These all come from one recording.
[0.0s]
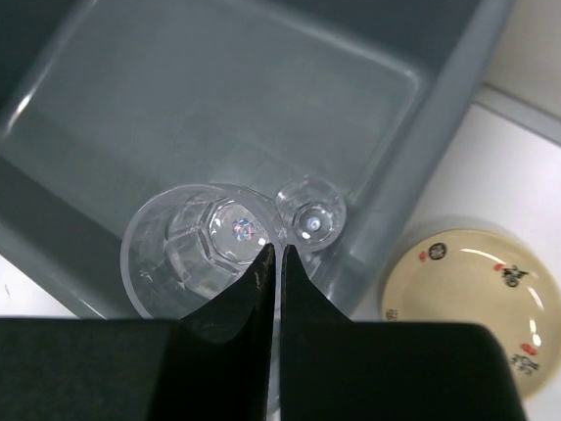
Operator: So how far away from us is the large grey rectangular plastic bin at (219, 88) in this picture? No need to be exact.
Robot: approx. 17 inches
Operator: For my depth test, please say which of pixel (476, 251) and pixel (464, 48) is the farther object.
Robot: pixel (476, 251)
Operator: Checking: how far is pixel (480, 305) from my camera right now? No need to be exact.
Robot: approx. 13 inches
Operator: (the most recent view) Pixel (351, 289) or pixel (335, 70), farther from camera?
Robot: pixel (335, 70)
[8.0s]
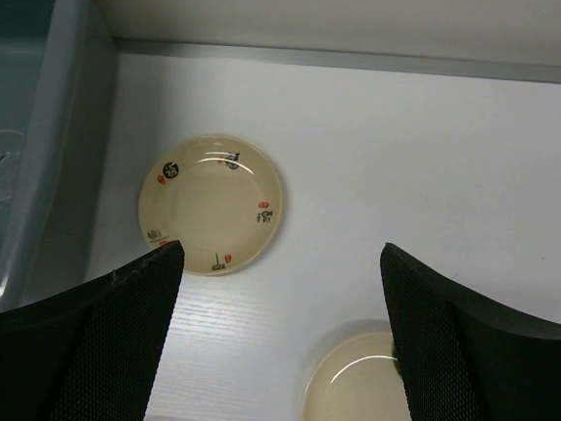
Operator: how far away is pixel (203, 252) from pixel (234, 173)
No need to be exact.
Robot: approx. 4 inches
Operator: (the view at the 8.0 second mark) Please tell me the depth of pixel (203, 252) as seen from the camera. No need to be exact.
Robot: approx. 16 inches
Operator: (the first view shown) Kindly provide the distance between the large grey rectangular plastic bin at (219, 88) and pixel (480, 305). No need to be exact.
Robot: approx. 14 inches
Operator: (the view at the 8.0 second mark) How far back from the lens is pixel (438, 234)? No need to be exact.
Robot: approx. 16 inches
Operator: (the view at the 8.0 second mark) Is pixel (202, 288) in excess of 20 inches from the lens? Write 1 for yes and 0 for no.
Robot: 0
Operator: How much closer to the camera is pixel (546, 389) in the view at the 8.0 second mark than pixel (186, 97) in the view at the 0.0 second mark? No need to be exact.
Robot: 15 inches
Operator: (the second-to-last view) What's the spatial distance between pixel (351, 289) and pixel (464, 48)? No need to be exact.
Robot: approx. 7 inches
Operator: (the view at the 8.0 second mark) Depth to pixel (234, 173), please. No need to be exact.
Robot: approx. 17 inches
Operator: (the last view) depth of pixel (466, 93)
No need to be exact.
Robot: approx. 17 inches
